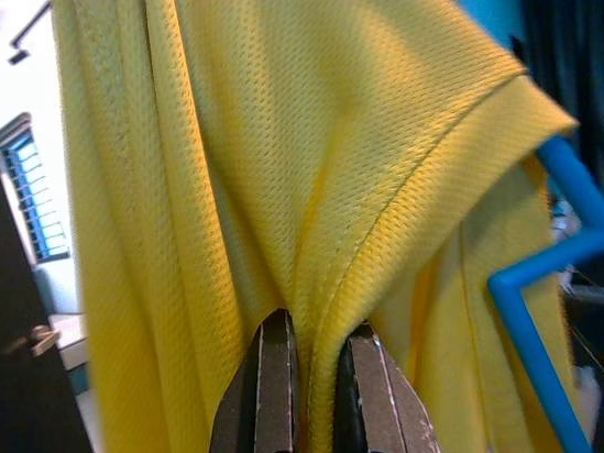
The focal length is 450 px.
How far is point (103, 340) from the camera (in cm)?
11.6
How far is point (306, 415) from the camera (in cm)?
8.7
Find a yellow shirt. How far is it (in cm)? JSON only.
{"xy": [253, 198], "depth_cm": 10.3}
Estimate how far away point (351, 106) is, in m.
0.098
